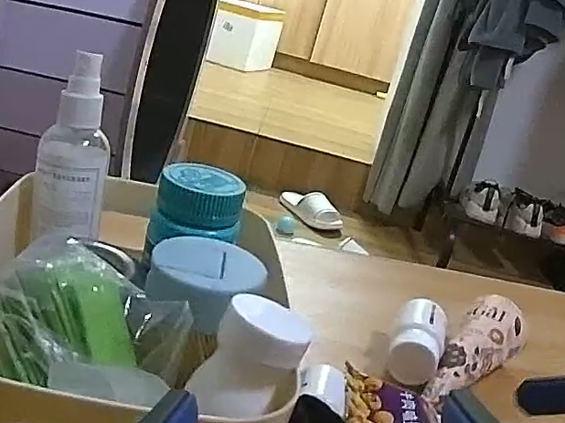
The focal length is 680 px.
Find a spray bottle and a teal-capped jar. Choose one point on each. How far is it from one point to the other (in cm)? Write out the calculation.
Spray bottle: at (71, 165), depth ≈ 31.9 cm
Teal-capped jar: at (198, 198), depth ≈ 32.1 cm
Offset in the image plane ≈ 6.7 cm
Depth offset = 32.1 - 31.9 = 0.2 cm
Straight-line distance = √(offset in the image plane² + depth offset²) = √(6.7² + 0.2²) = 6.7 cm
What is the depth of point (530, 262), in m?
2.199
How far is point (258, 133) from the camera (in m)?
2.233
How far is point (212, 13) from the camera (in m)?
1.690
